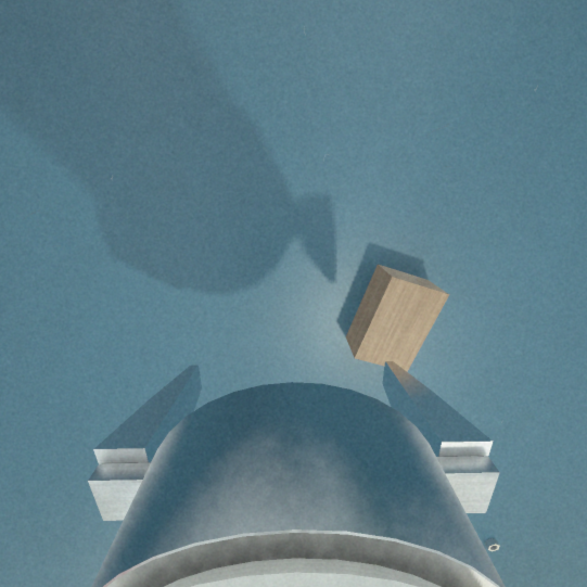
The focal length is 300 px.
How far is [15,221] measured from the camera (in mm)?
155

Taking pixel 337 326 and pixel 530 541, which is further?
pixel 530 541

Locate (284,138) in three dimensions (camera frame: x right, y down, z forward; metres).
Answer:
(-0.004, -0.076, 0.147)

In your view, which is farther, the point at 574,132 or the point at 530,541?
the point at 530,541

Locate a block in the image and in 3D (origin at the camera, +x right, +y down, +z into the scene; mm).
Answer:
(394, 317), at (54, 13, 158)

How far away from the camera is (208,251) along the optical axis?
16.5 centimetres

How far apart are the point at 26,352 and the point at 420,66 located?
0.878 feet

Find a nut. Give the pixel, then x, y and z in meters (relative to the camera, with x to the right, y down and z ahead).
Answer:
(492, 544), at (0.180, 0.227, 0.268)

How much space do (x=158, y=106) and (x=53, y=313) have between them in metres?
0.131

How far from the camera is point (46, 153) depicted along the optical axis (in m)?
0.144

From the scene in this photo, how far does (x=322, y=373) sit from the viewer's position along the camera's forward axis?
19.8 cm

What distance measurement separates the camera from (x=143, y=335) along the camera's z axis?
0.597 ft

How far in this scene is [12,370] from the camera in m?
0.186

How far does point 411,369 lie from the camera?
0.656ft

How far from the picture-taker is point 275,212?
0.159 m

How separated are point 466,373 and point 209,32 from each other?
240 millimetres

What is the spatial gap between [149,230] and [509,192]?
194mm

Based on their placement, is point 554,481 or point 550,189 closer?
point 550,189

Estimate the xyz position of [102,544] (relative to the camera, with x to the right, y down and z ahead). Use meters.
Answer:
(-0.164, 0.216, 0.251)
